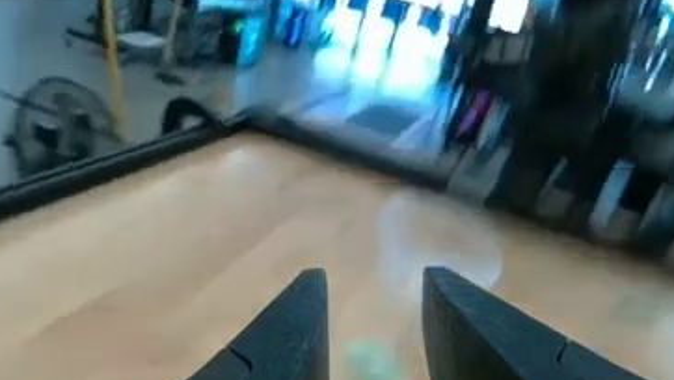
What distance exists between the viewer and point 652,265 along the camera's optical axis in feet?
2.304

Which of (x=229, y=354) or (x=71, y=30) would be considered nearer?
(x=229, y=354)

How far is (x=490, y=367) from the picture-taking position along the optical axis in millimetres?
75

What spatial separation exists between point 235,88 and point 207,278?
4.077 metres

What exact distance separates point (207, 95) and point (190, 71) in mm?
596

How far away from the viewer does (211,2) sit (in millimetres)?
4855

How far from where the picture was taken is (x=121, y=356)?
0.340m

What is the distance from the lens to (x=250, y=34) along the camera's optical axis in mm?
5032

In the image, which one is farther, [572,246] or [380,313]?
[572,246]

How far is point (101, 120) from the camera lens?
1.711m

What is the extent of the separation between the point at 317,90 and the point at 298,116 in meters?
4.067

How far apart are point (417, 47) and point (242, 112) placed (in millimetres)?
4371

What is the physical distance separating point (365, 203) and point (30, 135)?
143.4 centimetres

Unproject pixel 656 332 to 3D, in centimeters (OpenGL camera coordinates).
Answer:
(28.5, -12.7, -54.8)

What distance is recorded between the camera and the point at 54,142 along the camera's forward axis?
1.684 meters

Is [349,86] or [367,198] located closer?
[367,198]

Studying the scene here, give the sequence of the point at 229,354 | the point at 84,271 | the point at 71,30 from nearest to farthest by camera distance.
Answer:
the point at 229,354 < the point at 84,271 < the point at 71,30

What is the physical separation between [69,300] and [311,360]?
34.5cm

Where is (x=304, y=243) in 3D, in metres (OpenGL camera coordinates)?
(-0.029, -0.047, -0.535)

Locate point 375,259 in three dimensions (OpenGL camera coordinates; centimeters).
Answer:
(3.3, -6.2, -53.8)

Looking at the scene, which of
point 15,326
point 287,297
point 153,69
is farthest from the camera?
point 153,69

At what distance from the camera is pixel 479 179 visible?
771 mm

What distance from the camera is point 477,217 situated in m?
0.710
